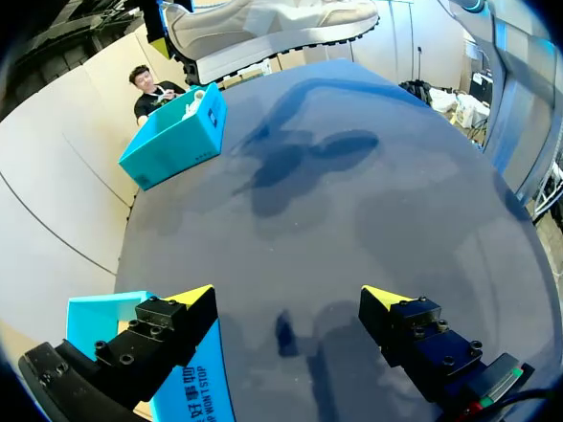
The spot at (x=128, y=179) closer than 30 inches to the lens? Format: JSON -> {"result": false}
Compare the depth of the spot at (x=182, y=143) and the spot at (x=453, y=192). Which is farther? Format: JSON -> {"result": "spot at (x=182, y=143)"}
Given the spot at (x=133, y=121) and the spot at (x=462, y=229), return the one closer to the camera. Format: JSON -> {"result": "spot at (x=462, y=229)"}
